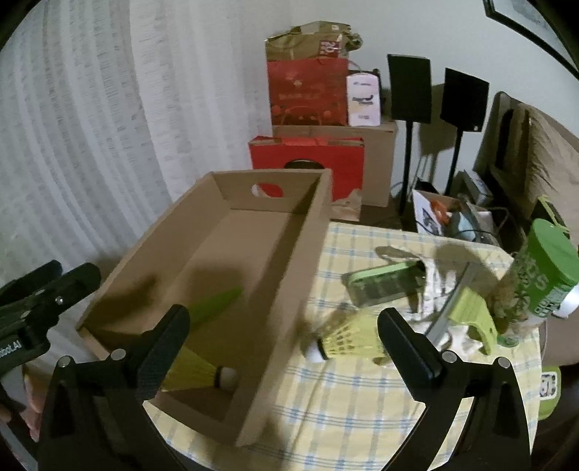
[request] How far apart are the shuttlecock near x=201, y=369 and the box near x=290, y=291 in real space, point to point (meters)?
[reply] 0.12
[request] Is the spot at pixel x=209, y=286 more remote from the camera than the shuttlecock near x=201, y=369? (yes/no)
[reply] Yes
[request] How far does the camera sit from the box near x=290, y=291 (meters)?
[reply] 0.18
